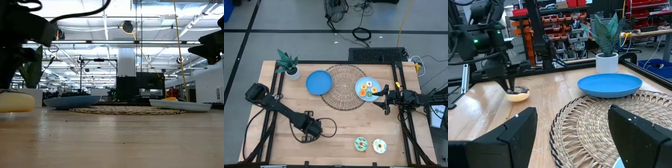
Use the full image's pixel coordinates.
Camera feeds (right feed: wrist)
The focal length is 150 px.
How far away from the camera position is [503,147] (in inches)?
2.07

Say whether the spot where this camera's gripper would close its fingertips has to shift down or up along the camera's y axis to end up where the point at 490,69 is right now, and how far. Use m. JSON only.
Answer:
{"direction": "up", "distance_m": 0.057}

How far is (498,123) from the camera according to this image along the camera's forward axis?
1.308ft

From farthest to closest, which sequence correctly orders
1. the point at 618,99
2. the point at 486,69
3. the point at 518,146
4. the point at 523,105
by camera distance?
the point at 523,105, the point at 618,99, the point at 486,69, the point at 518,146

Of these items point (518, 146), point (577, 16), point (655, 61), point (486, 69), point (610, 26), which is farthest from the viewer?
point (655, 61)

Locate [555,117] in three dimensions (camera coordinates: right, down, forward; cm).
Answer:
(-1.3, 8.9, 39.8)

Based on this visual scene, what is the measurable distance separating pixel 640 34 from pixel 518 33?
196.7cm

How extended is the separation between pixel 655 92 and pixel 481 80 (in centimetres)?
72.3

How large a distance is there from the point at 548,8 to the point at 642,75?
195.1 centimetres

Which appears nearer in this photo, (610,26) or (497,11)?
(497,11)

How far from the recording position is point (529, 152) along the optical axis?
0.279ft

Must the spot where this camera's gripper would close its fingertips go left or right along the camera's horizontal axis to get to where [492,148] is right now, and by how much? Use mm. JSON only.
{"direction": "left", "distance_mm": 30}

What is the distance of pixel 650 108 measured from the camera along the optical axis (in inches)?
15.10

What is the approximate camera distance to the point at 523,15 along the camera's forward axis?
2386mm

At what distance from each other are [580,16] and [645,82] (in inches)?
72.68

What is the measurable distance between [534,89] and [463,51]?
28.0 centimetres

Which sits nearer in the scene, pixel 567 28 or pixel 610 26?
pixel 610 26

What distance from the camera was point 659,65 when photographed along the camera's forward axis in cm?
262.7

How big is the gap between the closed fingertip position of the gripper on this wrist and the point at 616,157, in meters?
0.204

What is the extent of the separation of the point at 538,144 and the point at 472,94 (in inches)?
16.98

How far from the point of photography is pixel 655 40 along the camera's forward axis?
4227 mm

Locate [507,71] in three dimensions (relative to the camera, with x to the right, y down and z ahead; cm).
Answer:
(-15.8, -3.9, 45.6)

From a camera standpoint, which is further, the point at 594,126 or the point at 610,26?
the point at 610,26

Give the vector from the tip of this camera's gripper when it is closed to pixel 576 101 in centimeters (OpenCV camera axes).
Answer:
(3.9, 3.4, 34.2)

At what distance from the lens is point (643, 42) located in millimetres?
4527

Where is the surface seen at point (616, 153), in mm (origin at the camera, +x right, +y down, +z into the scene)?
(100, 123, 267)

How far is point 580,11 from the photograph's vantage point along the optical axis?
215.8cm
